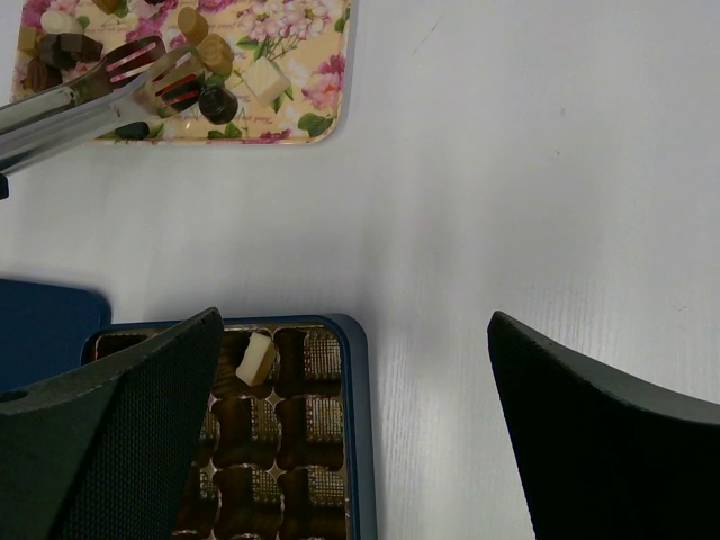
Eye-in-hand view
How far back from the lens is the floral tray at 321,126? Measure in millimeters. 326 millimeters
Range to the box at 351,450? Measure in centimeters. 24.9 centimeters
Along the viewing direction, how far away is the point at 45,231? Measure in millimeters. 372 millimeters
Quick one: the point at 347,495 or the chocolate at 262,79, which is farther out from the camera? the chocolate at 262,79
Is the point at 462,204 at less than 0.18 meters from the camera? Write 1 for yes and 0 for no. 0
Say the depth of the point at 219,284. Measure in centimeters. 33.5 centimeters
